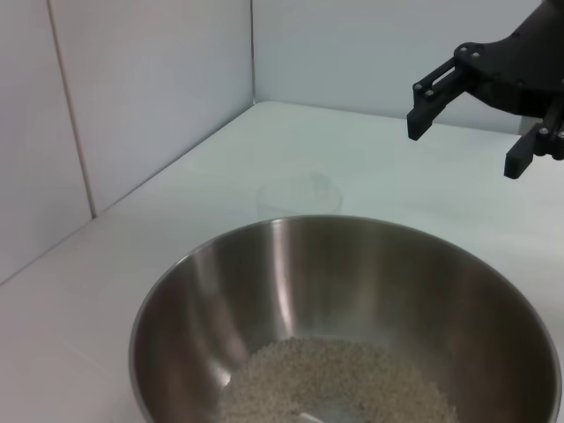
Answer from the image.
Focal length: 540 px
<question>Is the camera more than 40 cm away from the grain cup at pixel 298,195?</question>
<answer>Yes.</answer>
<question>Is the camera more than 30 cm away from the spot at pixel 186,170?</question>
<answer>Yes.</answer>
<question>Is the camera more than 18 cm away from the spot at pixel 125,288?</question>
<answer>Yes.</answer>
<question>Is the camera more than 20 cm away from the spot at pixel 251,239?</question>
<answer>Yes.</answer>
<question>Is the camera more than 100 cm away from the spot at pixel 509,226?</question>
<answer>No.</answer>
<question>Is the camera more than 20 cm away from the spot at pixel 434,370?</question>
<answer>Yes.</answer>
